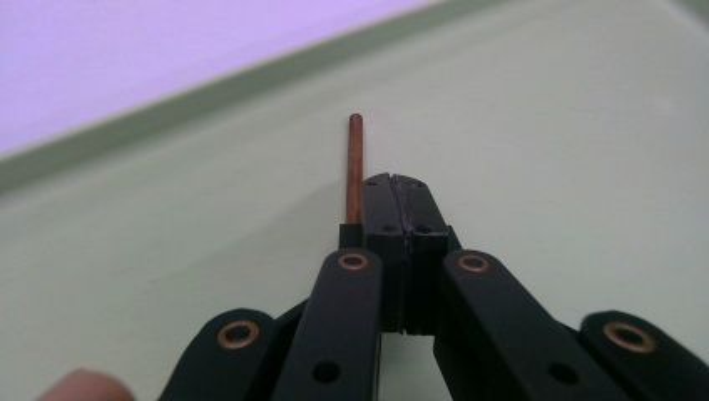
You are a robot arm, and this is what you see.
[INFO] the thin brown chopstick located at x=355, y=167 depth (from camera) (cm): 12
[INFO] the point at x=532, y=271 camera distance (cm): 11
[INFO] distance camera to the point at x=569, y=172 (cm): 13
